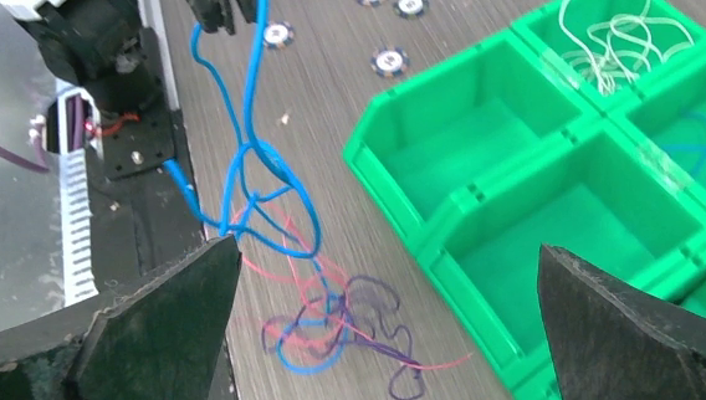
estimated 3D distance, the spot at pixel (x=681, y=327) to the green tray at (x=413, y=222) (millimetres): 341
distance camera to the green tray at (x=413, y=222) (millimetres): 425
camera-nearest of the spot at pixel (x=466, y=386) and the spot at pixel (x=32, y=189): spot at pixel (x=466, y=386)
nearer of the spot at pixel (x=216, y=242) and the spot at pixel (x=593, y=104): spot at pixel (x=216, y=242)
viewer distance to the spot at pixel (x=537, y=106) (millimetres): 466
the spot at pixel (x=681, y=327) observed depth (millimetres): 84
the spot at pixel (x=19, y=255) z distance from camera (millimetres): 519
the spot at pixel (x=216, y=242) distance from the spot at pixel (x=593, y=104) (millimetres): 363
